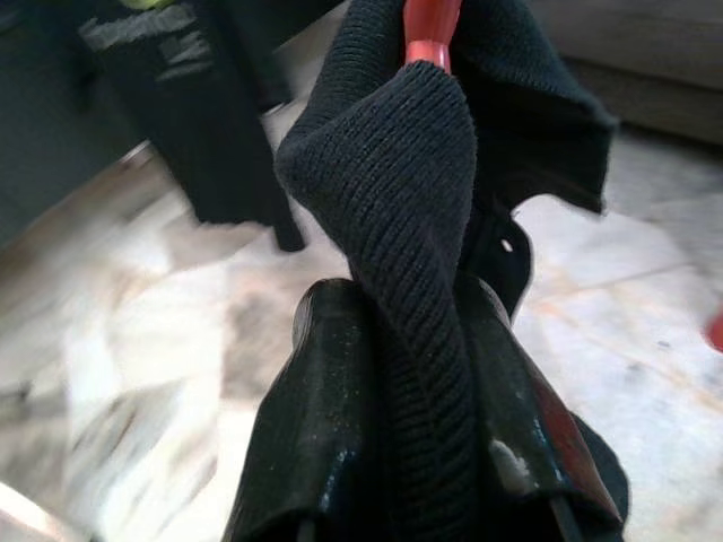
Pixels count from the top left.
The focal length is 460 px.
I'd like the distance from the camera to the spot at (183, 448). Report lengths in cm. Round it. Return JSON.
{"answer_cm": 81}

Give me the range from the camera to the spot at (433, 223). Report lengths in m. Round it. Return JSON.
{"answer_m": 0.07}

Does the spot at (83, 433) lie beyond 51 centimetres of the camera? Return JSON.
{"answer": true}

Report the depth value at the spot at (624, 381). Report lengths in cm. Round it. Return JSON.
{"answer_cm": 74}

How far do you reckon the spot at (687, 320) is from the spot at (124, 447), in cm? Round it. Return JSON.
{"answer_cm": 102}

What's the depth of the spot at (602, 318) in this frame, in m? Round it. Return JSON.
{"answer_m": 0.80}

